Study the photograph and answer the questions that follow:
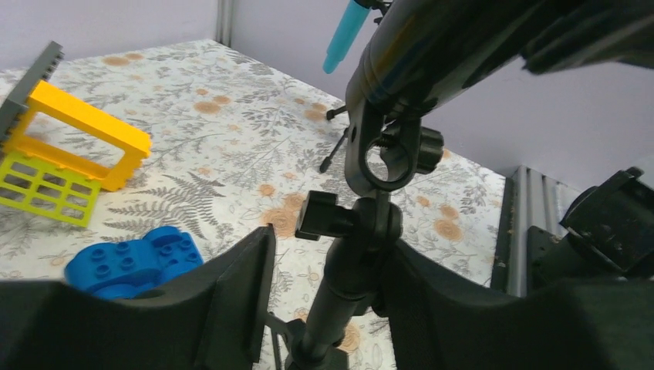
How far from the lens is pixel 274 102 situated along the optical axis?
599 mm

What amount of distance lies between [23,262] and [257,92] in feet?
1.424

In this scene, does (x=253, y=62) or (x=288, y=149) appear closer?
(x=288, y=149)

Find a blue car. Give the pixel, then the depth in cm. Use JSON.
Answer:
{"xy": [131, 262], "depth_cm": 24.8}

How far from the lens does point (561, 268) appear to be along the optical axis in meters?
0.366

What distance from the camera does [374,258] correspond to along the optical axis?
0.373ft

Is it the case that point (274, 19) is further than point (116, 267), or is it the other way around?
point (274, 19)

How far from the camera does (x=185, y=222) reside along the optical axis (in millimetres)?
339

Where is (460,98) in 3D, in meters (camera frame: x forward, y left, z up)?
(0.646, -0.259, 0.177)

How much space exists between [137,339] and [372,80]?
0.090 m

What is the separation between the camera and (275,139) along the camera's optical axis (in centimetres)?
50.3

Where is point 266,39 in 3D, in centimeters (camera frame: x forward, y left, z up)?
(77.3, 14.6, 34.9)

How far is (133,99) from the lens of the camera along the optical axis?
49.2cm

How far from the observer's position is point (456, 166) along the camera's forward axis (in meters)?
0.582

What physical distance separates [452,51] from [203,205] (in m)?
0.333

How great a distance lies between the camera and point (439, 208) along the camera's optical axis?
0.470 metres

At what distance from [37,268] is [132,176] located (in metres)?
0.114

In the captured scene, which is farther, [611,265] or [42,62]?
[611,265]
